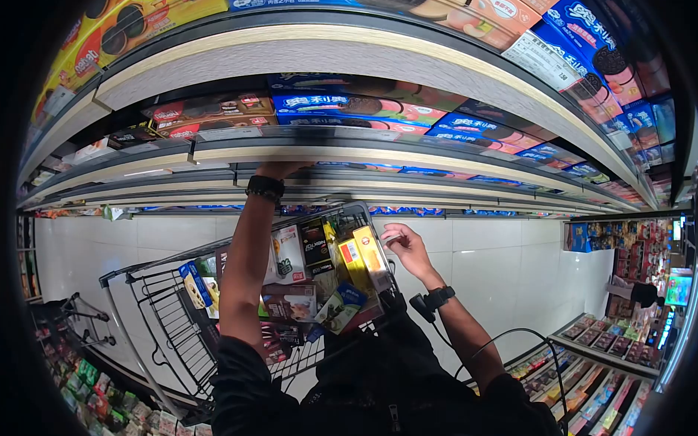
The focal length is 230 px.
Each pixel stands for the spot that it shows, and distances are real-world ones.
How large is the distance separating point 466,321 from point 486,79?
40.7 centimetres

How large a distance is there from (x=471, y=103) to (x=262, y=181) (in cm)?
32.5

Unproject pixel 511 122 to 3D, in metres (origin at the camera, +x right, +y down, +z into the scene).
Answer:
(0.217, -0.132, 0.233)

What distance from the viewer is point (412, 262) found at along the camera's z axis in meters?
0.439

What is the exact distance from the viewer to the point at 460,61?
11.0cm

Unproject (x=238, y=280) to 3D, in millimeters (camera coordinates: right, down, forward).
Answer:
(-162, 90, 297)

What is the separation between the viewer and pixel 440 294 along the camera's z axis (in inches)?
15.95

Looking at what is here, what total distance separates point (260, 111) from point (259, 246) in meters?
0.199

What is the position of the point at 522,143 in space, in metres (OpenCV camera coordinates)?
(0.292, -0.130, 0.291)

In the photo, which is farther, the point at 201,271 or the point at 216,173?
the point at 201,271

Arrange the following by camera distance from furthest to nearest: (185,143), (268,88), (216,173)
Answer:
1. (216,173)
2. (185,143)
3. (268,88)

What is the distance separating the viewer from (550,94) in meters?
0.124

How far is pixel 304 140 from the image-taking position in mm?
315

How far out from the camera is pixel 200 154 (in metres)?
0.294

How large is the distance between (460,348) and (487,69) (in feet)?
1.485

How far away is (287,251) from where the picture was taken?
639mm

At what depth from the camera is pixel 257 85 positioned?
0.654ft

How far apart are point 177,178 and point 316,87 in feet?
1.811

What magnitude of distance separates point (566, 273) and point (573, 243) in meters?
0.467

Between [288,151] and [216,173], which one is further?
[216,173]

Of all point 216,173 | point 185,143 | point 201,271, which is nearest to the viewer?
point 185,143

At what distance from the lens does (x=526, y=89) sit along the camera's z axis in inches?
4.68
